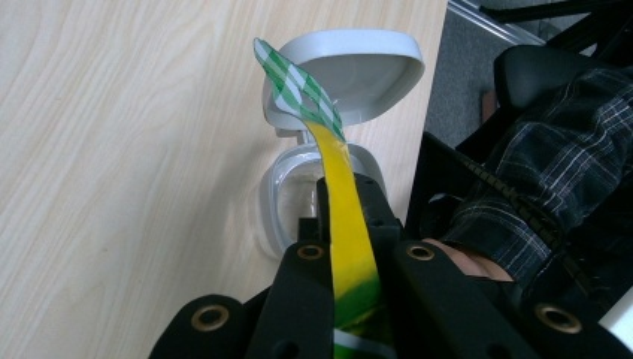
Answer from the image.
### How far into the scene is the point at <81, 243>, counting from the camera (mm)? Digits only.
243

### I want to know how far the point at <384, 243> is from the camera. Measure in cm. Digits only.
8.4

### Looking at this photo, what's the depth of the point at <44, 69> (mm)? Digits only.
258

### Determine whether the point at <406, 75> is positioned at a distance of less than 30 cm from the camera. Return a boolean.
true

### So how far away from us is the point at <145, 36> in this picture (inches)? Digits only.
11.2

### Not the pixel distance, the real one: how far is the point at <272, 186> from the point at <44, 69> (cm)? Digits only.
22.4

